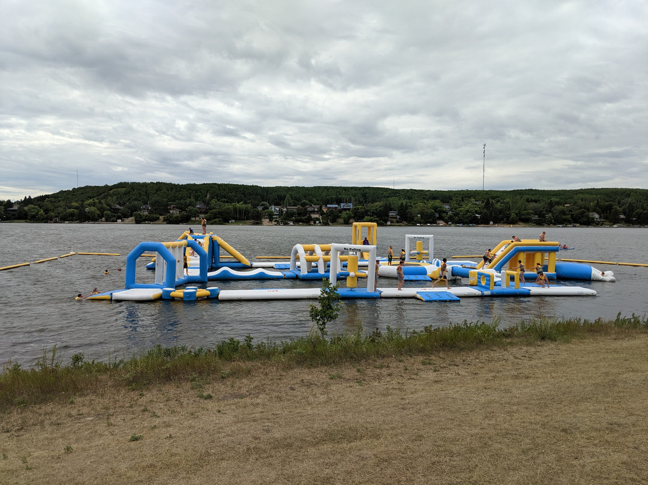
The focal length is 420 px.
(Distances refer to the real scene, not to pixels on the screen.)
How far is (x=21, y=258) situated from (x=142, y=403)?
39.3m

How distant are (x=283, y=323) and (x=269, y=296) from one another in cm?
394

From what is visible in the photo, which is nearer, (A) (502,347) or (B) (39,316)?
(A) (502,347)

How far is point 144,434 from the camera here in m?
5.13

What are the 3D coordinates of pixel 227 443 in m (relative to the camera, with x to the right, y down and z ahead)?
(-1.10, 2.31, 4.81)

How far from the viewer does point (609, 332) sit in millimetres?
10383

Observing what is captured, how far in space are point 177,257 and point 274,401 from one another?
49.5 feet

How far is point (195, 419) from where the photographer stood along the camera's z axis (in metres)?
5.57

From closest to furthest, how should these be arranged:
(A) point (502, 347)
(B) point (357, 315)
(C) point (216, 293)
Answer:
(A) point (502, 347) < (B) point (357, 315) < (C) point (216, 293)

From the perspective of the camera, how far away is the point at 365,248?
1759 centimetres

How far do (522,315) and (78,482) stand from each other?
14.6 meters

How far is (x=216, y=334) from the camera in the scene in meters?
12.3

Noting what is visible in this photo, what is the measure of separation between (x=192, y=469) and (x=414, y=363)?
4795mm

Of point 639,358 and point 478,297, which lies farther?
point 478,297

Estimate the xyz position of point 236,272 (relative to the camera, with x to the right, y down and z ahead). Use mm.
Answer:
(-4845, 1637, 23109)

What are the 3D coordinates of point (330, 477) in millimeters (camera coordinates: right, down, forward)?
(61, 2285, 4078)

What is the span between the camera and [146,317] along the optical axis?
14430 millimetres

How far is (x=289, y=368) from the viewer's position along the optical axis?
25.3 feet

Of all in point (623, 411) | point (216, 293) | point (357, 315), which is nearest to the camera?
point (623, 411)

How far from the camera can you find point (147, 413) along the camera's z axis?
5.79 meters

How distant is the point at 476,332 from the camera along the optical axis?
383 inches

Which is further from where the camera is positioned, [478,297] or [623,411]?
[478,297]

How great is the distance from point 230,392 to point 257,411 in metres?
0.92
